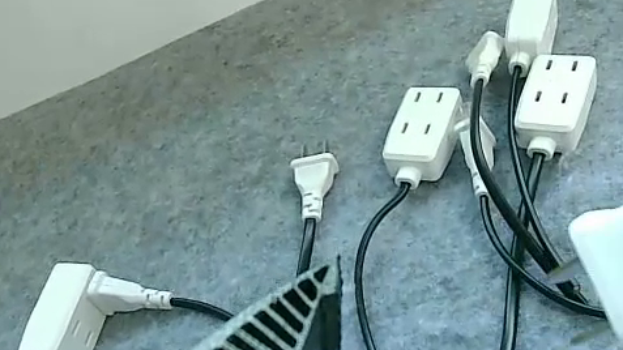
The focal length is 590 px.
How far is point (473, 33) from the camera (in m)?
0.351
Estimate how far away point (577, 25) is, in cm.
32.6
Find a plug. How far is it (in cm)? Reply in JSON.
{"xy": [534, 12], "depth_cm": 30.3}
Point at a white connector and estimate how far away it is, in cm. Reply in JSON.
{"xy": [421, 141], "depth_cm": 27.9}
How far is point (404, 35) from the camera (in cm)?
37.0
